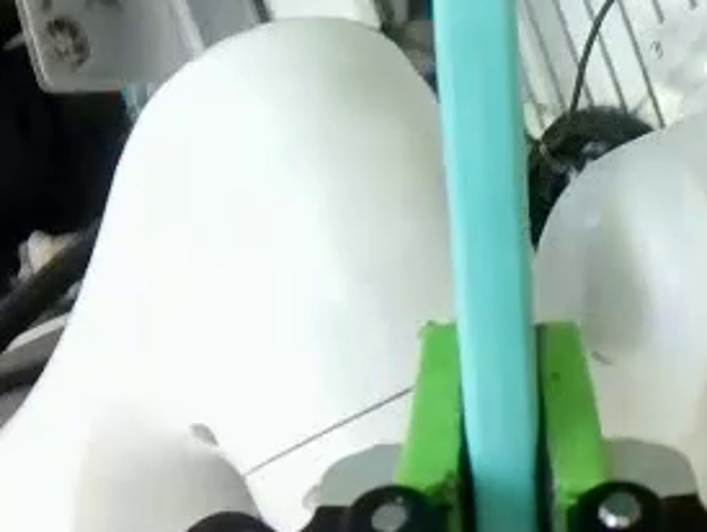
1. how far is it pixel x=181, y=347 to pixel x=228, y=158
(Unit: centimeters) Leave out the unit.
6
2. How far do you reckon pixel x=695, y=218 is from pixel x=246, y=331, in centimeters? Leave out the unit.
15
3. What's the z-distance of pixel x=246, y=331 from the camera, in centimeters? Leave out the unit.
24
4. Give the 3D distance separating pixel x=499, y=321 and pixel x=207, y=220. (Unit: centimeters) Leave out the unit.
15
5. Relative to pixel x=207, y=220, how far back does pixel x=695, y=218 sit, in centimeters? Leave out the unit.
4
